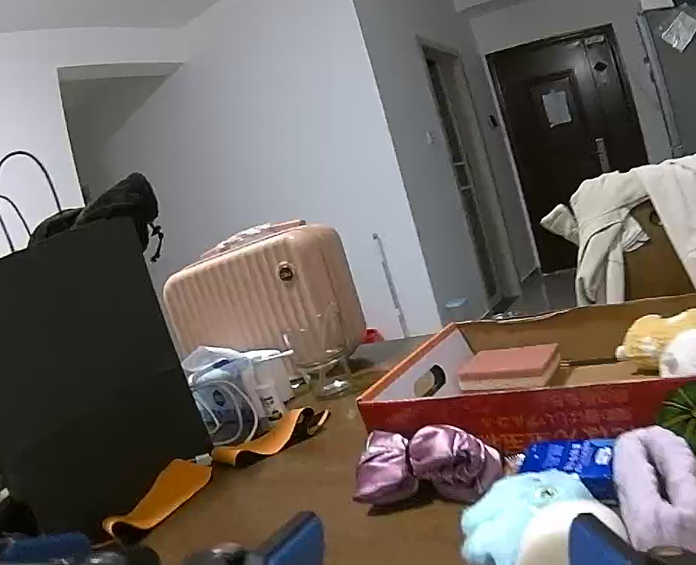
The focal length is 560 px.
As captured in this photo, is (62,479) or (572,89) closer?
(62,479)

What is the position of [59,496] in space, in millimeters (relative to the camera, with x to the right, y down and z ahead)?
(-326, 211, 522)

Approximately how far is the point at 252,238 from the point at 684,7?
2859mm

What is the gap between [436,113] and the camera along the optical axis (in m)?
3.680

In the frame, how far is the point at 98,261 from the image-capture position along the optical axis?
0.613 m

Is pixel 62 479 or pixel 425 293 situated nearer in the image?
pixel 62 479

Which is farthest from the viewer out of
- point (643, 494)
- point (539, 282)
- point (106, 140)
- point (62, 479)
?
point (539, 282)

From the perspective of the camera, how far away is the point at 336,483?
1.652 feet

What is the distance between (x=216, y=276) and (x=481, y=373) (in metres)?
0.494

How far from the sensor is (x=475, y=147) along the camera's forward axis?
4308 millimetres

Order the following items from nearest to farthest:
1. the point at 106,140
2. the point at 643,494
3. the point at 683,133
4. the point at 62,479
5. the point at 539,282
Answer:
1. the point at 643,494
2. the point at 62,479
3. the point at 683,133
4. the point at 106,140
5. the point at 539,282

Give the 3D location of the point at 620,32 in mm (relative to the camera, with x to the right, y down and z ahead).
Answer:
(2172, -2267, 4062)

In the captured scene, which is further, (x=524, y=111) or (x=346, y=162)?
(x=524, y=111)

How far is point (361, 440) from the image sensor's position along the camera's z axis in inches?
23.21

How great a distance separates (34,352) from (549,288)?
429.0 cm

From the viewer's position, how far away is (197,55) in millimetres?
3571

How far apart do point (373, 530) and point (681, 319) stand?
0.354m

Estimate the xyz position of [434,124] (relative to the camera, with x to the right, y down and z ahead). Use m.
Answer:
(0.540, -1.068, 3.612)

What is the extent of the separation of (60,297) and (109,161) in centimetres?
412.3

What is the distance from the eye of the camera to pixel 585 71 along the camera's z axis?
4.320 metres

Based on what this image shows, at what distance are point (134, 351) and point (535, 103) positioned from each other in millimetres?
4725

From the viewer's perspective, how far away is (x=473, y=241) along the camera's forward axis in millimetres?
3903

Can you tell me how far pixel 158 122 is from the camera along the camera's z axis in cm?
385.8
